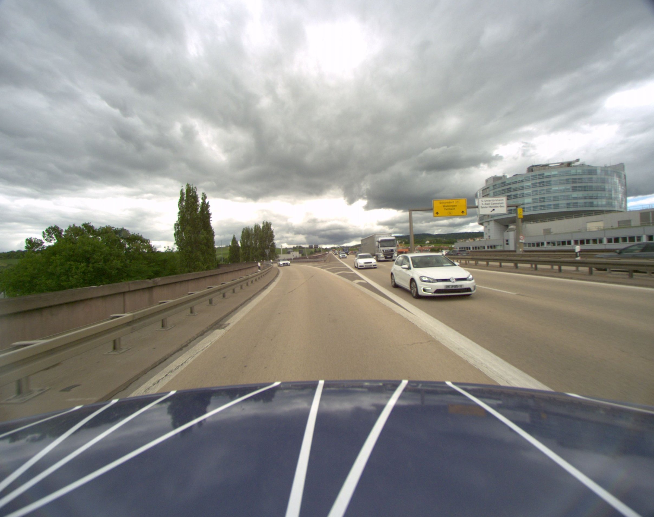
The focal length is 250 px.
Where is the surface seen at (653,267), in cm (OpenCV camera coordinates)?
(1037, 29, 805)

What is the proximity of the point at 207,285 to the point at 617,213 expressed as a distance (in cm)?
9105

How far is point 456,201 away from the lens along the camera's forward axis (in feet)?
113

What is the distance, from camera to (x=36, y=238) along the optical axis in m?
35.6

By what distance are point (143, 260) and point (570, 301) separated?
44316 mm

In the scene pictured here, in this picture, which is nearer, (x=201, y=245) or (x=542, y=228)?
(x=201, y=245)

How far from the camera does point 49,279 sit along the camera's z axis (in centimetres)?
2818

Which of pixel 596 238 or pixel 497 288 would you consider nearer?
pixel 497 288

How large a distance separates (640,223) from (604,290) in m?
79.6

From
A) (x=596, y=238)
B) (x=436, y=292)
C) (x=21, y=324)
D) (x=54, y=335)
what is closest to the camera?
(x=21, y=324)

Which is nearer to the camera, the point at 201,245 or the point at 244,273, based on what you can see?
the point at 244,273

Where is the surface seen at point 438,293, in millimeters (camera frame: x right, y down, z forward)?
(4049, 1282, 9088)

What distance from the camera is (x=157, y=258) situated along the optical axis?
38530mm

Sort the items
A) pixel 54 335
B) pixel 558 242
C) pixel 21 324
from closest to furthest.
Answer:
pixel 21 324 < pixel 54 335 < pixel 558 242

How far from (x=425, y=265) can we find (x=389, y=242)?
1049 inches

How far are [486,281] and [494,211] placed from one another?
28790 millimetres

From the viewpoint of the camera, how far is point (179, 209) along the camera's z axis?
131 ft

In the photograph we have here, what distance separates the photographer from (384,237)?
3517 centimetres

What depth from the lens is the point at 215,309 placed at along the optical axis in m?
7.95

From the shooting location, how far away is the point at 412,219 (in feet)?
114

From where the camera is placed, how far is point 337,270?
2358 centimetres

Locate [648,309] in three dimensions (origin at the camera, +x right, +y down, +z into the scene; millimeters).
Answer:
(7414, 1174, 5850)

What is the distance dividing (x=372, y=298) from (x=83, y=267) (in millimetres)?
36731
